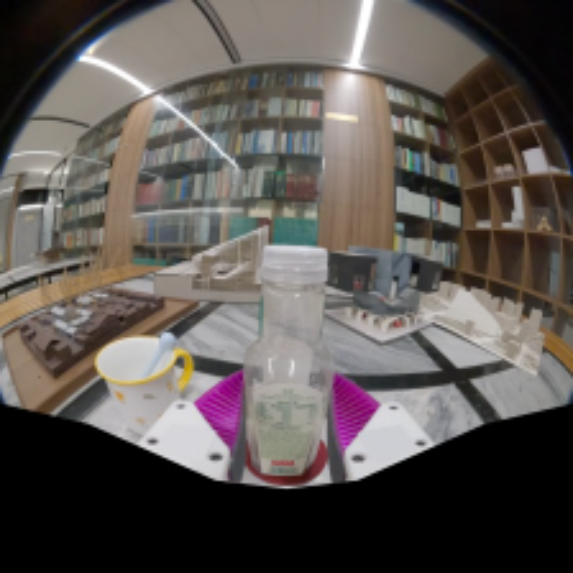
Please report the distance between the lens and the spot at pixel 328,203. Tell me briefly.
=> 6.6 ft, roughly.
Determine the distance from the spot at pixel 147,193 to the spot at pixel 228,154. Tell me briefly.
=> Looks like 3.8 ft.
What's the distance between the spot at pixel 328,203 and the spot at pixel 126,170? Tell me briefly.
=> Just about 9.0 ft.
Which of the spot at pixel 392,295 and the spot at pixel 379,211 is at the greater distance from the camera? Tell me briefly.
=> The spot at pixel 379,211, it's more distant.
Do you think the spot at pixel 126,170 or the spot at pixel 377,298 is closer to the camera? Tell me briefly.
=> The spot at pixel 377,298, I think.
